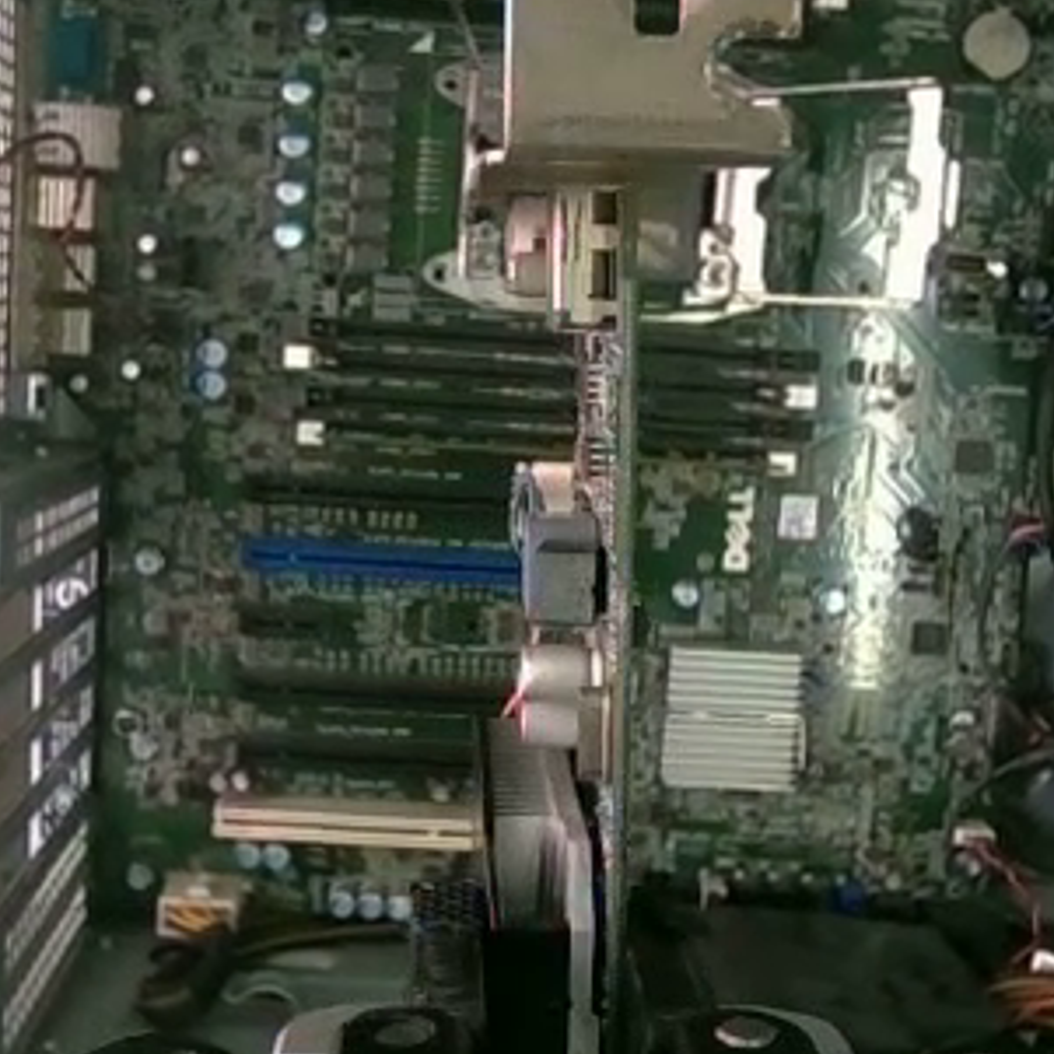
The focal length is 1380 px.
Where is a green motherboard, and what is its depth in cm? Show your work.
Location: (316, 421)
Edge pixels: (86, 397), (1028, 370)
Size in the image = sqrt((1028 - 86)**2 + (397 - 370)**2) = 942 px
Real size ~ 28.7 cm
Distance from the camera = focal length * real size / size in the image = 1380 * 28.7 / 942 = 42.0 cm
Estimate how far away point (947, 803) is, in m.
0.441
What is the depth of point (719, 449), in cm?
41.9
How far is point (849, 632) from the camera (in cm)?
43.2
